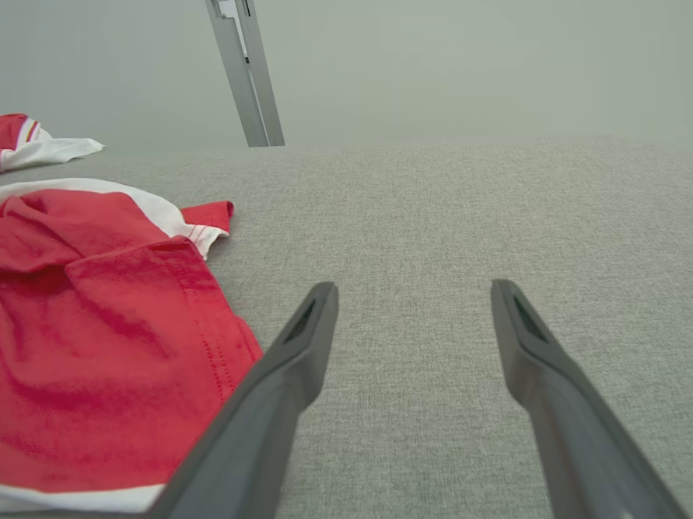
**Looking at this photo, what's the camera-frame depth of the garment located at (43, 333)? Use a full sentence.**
The garment located at (43, 333) appears at a camera distance of 0.223 m.

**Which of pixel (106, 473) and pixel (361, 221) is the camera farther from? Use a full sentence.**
Depth comparison of pixel (106, 473) and pixel (361, 221): the farther is pixel (361, 221).

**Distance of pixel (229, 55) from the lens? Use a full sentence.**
From where the picture was taken, pixel (229, 55) is about 0.710 m away.

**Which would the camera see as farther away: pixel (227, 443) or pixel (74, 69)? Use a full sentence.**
Between pixel (227, 443) and pixel (74, 69), the greater distance from the camera belongs to pixel (74, 69).

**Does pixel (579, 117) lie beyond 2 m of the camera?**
No.

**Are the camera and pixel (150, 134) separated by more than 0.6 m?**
Yes.

